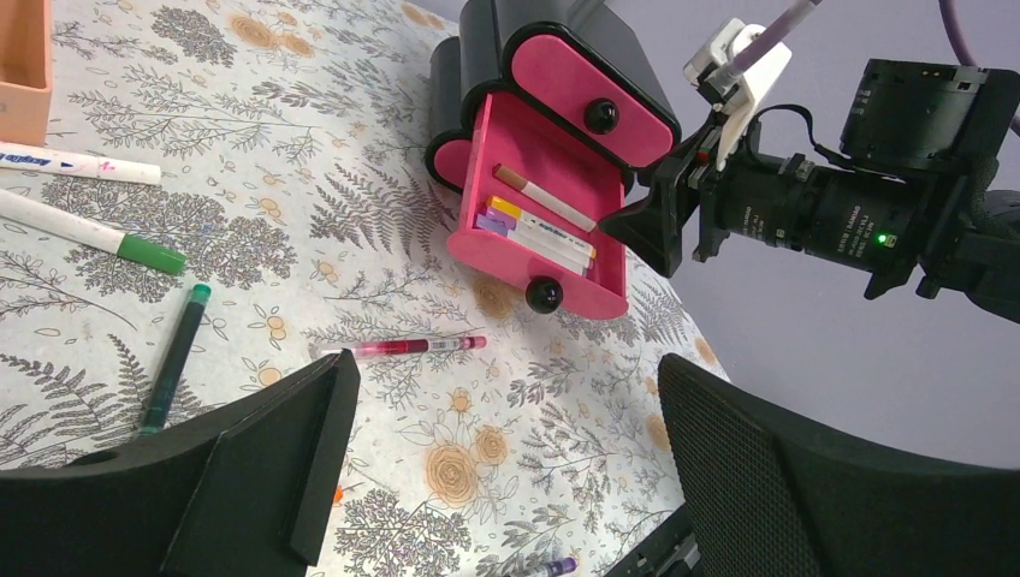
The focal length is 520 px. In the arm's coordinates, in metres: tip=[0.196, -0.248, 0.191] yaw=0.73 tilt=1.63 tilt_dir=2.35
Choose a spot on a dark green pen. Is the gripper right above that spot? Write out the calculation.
Dark green pen: at (164, 387)
Where the gripper would land: (275, 534)
Offset right in the image: about -0.073 m
Offset up in the image: about 0.048 m
Image right, in the arm's axes = (cos(yaw), sin(yaw)) = (cos(0.73), sin(0.73)) = (0.745, 0.667)
Image up, in the arm's axes = (-sin(yaw), cos(yaw)) = (-0.667, 0.745)
Move = offset right * image right + offset up * image up = -0.073 * (0.745, 0.667) + 0.048 * (-0.667, 0.745) = (-0.086, -0.013) m
New position = tip + move = (0.196, -0.248) + (-0.086, -0.013) = (0.110, -0.261) m
Length of the move = sqrt((-0.086)^2 + (-0.013)^2) = 0.087 m
Lined up (within 0.02 m)? 0.087 >= 0.02, so no
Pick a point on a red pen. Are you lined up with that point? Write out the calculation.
Red pen: at (419, 345)
Where the gripper would land: (275, 534)
Offset right in the image: about 0.056 m
Offset up in the image: about 0.139 m
Image right, in the arm's axes = (cos(yaw), sin(yaw)) = (cos(0.73), sin(0.73)) = (0.745, 0.667)
Image up, in the arm's axes = (-sin(yaw), cos(yaw)) = (-0.667, 0.745)
Move = offset right * image right + offset up * image up = 0.056 * (0.745, 0.667) + 0.139 * (-0.667, 0.745) = (-0.051, 0.141) m
New position = tip + move = (0.196, -0.248) + (-0.051, 0.141) = (0.145, -0.107) m
Length of the move = sqrt((-0.051)^2 + 0.141^2) = 0.150 m
Lined up (within 0.02 m)? 0.150 >= 0.02, so no
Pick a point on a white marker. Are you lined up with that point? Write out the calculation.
White marker: at (87, 162)
Where the gripper would land: (275, 534)
Offset right in the image: about -0.162 m
Offset up in the image: about 0.158 m
Image right, in the arm's axes = (cos(yaw), sin(yaw)) = (cos(0.73), sin(0.73)) = (0.745, 0.667)
Image up, in the arm's axes = (-sin(yaw), cos(yaw)) = (-0.667, 0.745)
Move = offset right * image right + offset up * image up = -0.162 * (0.745, 0.667) + 0.158 * (-0.667, 0.745) = (-0.226, 0.010) m
New position = tip + move = (0.196, -0.248) + (-0.226, 0.010) = (-0.030, -0.238) m
Length of the move = sqrt((-0.226)^2 + 0.010^2) = 0.226 m
Lined up (within 0.02 m)? 0.226 >= 0.02, so no
